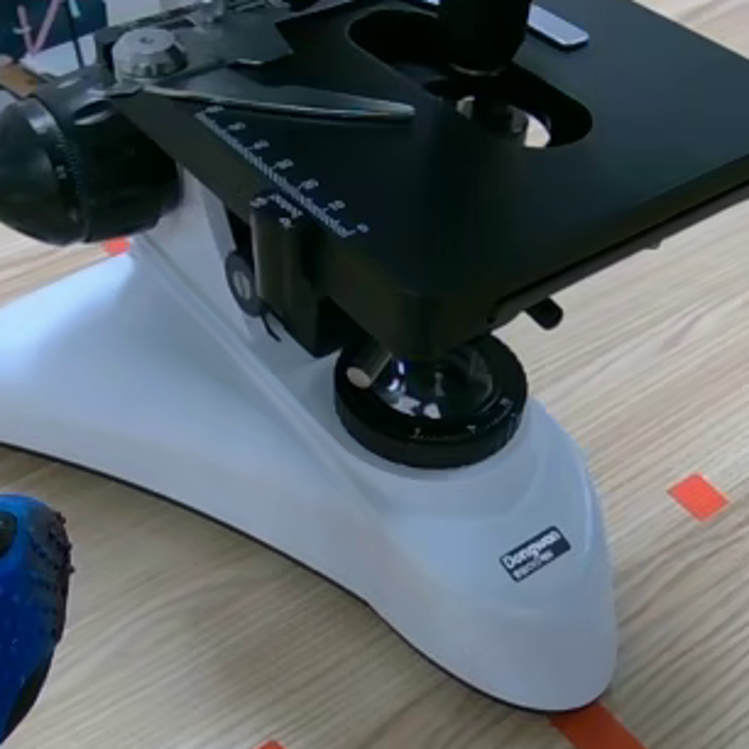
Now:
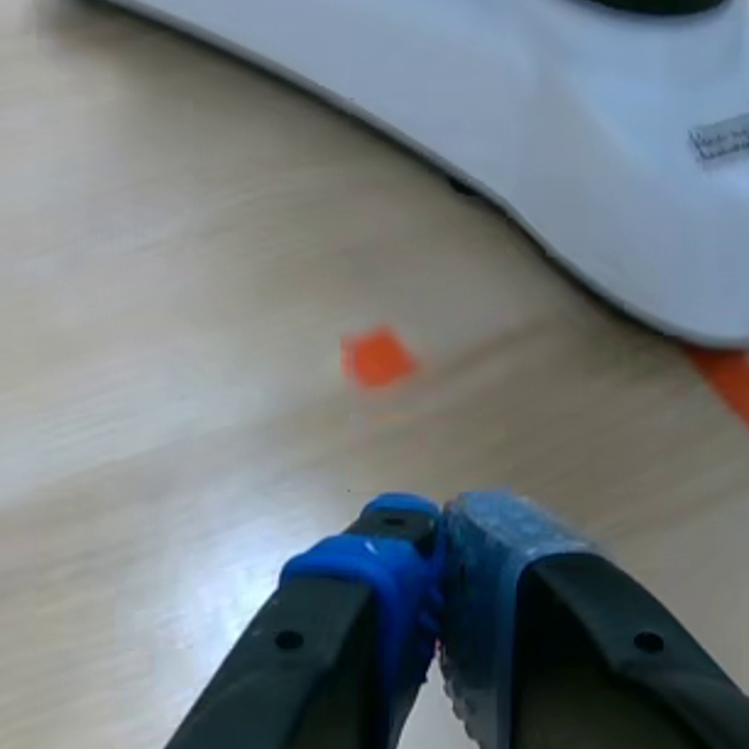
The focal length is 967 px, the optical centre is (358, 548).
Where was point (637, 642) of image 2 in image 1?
on the gripper
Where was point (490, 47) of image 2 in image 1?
[325, 497]
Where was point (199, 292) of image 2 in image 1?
[113, 734]
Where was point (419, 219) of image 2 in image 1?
[298, 613]
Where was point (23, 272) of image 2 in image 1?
out of view
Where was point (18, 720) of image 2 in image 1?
out of view
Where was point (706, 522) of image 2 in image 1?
out of view
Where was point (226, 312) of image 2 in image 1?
out of view
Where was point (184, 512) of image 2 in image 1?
out of view
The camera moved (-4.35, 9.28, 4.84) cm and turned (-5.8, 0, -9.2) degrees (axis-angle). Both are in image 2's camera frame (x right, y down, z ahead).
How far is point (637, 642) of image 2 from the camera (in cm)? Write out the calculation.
In image 1: it moves with the camera, so can't triangulate
Depth ≈ 9.3 cm
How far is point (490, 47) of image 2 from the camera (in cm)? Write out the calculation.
In image 1: (325, 497)
Lens distortion: small
Corrected for the turn = (325, 497) rotated by (5.8, 0, 9.2) degrees = (341, 394)
Shift in y = 394 - 47 = 347 px
Pixels from centre = 394 - 548 = -154 px
Depth = (focal length * move down - pixels from centre * move ahead) / shift = (967 * 9.28 - (-154) * 4.84) / 347 = (8973.76 - (-745.36)) / 347 = 9719.12 / 347 = 28.0 cm
